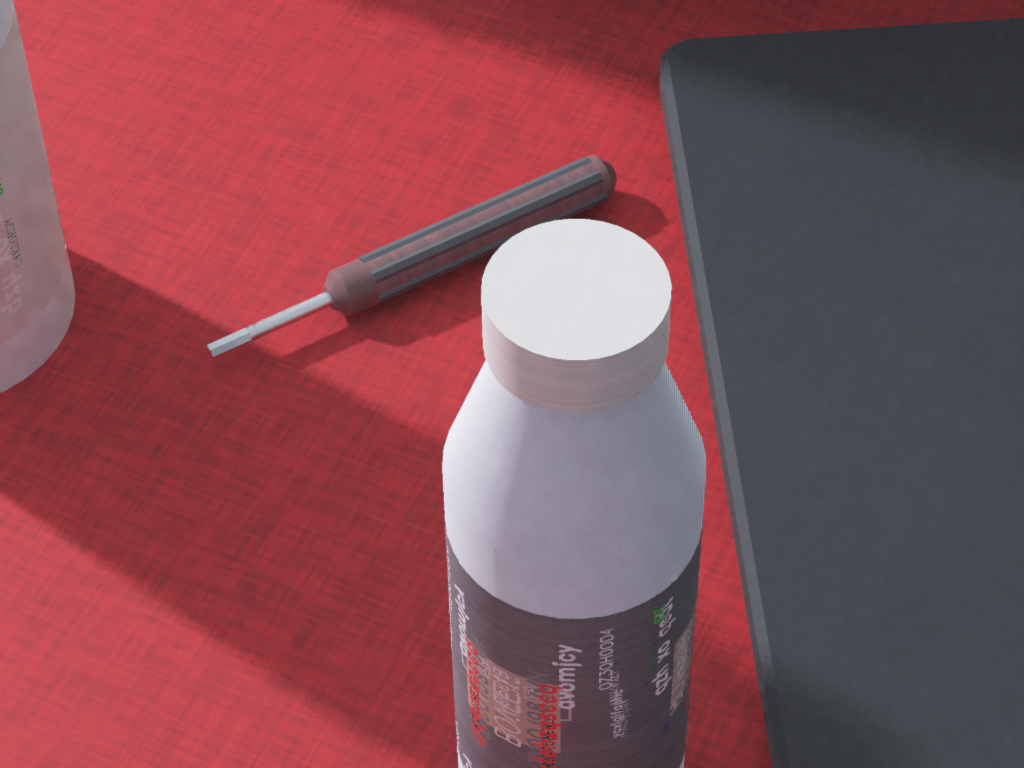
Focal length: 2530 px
Ranking the bottle @ <573, 512> and the point at <313, 252> by depth, the farther comes out as the point at <313, 252>.
The scene depth at the screwdriver @ <444, 246> is 58.8 centimetres.
Of the point at <624, 258> and the point at <716, 363>, the more distant from the viewpoint is the point at <716, 363>.
The range from the camera to the point at <707, 23> is 65.3 centimetres.
Measured from the camera, the point at <646, 425> is 40.9 centimetres away.
The range from the camera to the point at <477, 327> is 58.7 centimetres.
The vector from the screwdriver @ <444, 246> to the bottle @ <573, 512> has a length of 18.6 centimetres.
